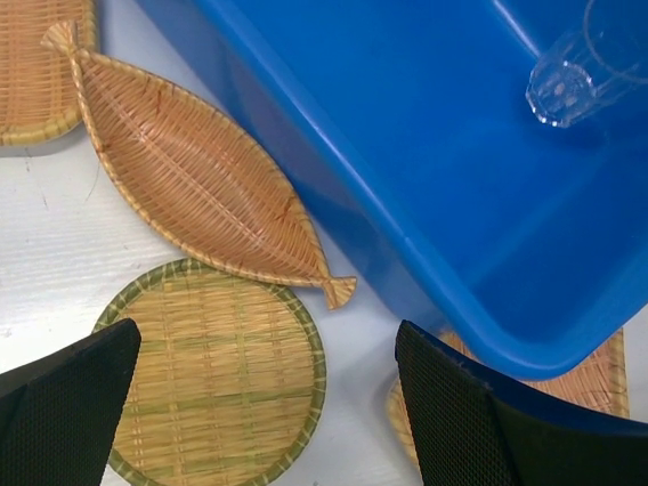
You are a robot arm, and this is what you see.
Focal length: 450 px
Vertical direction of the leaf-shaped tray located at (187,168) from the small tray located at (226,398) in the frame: up
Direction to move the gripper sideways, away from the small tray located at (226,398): right.
